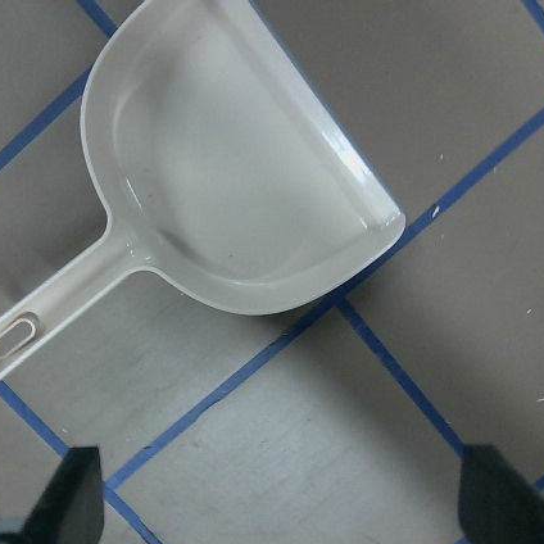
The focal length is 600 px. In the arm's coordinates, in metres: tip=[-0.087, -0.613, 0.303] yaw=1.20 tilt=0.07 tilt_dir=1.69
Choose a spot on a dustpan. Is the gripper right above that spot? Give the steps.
Dustpan: pixel (238, 195)
Spot straight below the gripper: (241, 292)
Gap right in the picture ≈ 0.000 m
Gap up in the picture ≈ 0.070 m
Picture right, in the arm's axes = (cos(yaw), sin(yaw)) = (cos(1.20), sin(1.20)) = (0.362, 0.932)
Picture up, in the arm's axes = (-sin(yaw), cos(yaw)) = (-0.932, 0.362)
Move = gap right * picture right + gap up * picture up = 0.000 * (0.362, 0.932) + 0.070 * (-0.932, 0.362) = (-0.065, 0.025) m
Goal = tip + move = (-0.087, -0.613) + (-0.065, 0.025) = (-0.152, -0.588) m
Distance to move = sqrt((-0.065)^2 + 0.025^2) = 0.070 m
Lined up (within 0.02 m)? 0.070 >= 0.02, so no
